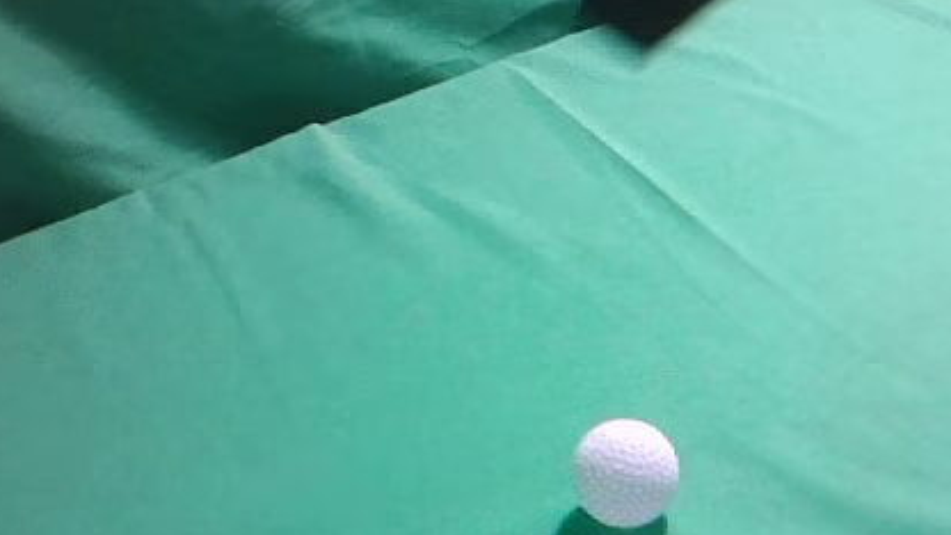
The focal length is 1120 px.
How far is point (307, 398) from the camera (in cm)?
51.3
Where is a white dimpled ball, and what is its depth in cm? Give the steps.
Location: (627, 467)
Edges: (627, 419), (627, 526)
Apparent span = 526 - 419 = 107 px
True span ≈ 3.9 cm
Depth = focal length * true span / apparent span = 1120 * 3.9 / 107 = 40.8 cm
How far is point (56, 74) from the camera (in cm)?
64.7
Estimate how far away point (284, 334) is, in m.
0.552
